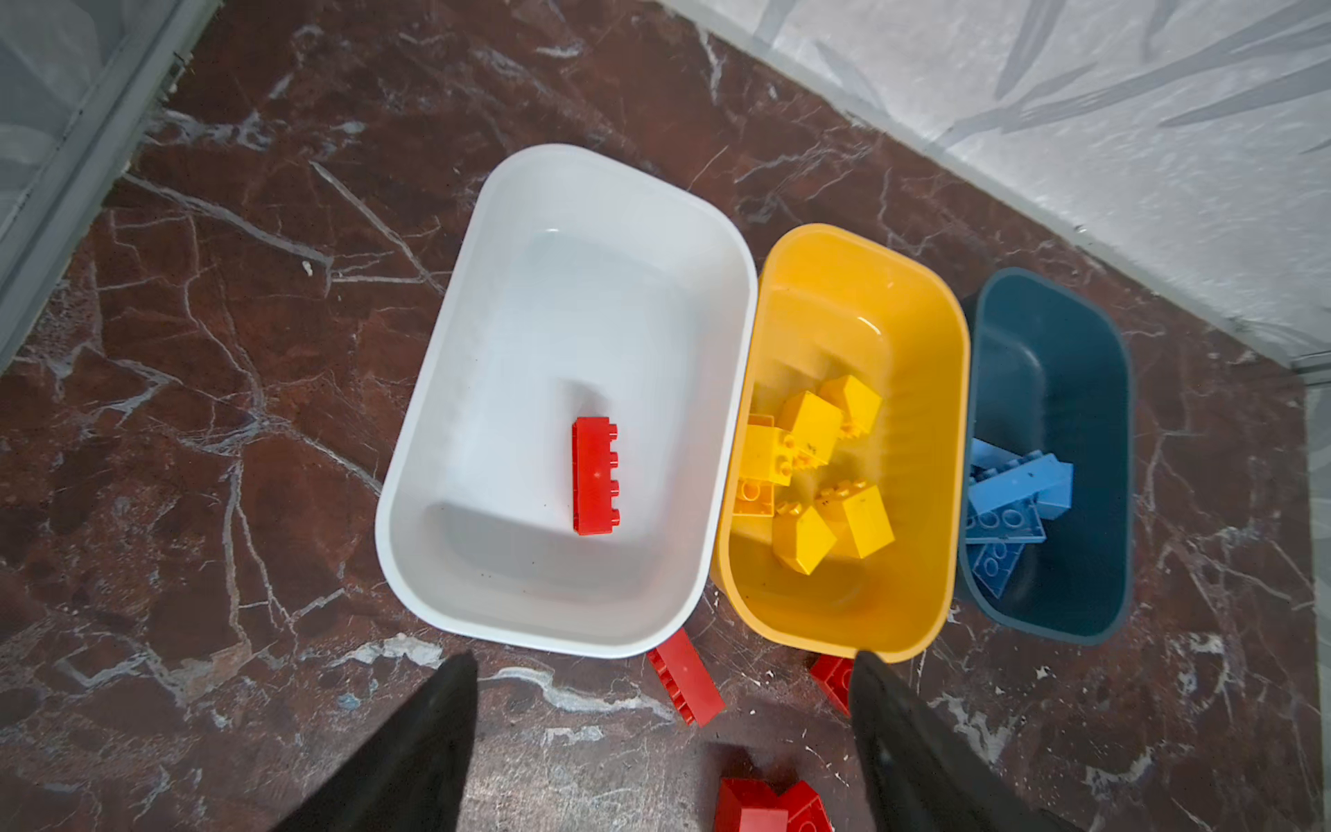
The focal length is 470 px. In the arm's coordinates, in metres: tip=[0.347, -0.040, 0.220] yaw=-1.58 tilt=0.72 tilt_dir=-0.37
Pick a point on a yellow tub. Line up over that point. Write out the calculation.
Yellow tub: pixel (850, 310)
Where the gripper would land: (557, 573)
Offset right in the image ≈ 0.219 m
Offset up in the image ≈ 0.181 m
Image right, in the arm's axes = (cos(yaw), sin(yaw)) = (cos(-1.58), sin(-1.58)) = (-0.009, -1.000)
Image up, in the arm's axes = (-sin(yaw), cos(yaw)) = (1.000, -0.009)
Move = offset right × image right + offset up × image up = 0.219 × (-0.009, -1.000) + 0.181 × (1.000, -0.009) = (0.179, -0.221) m
New position = tip + move = (0.347, -0.040) + (0.179, -0.221) = (0.526, -0.261) m
Distance to move = √(0.179² + (-0.221)²) = 0.284 m
Lined up to begin with (within 0.02 m)? 0.284 ≥ 0.02, so no
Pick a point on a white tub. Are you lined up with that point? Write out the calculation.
White tub: pixel (576, 310)
Where the gripper would land: (557, 573)
Offset right in the image ≈ 0.005 m
Offset up in the image ≈ 0.158 m
Image right, in the arm's axes = (cos(yaw), sin(yaw)) = (cos(-1.58), sin(-1.58)) = (-0.009, -1.000)
Image up, in the arm's axes = (-sin(yaw), cos(yaw)) = (1.000, -0.009)
Move = offset right × image right + offset up × image up = 0.005 × (-0.009, -1.000) + 0.158 × (1.000, -0.009) = (0.158, -0.006) m
New position = tip + move = (0.347, -0.040) + (0.158, -0.006) = (0.505, -0.046) m
Distance to move = √(0.158² + (-0.006)²) = 0.158 m
Lined up (within 0.02 m)? 0.158 ≥ 0.02, so no
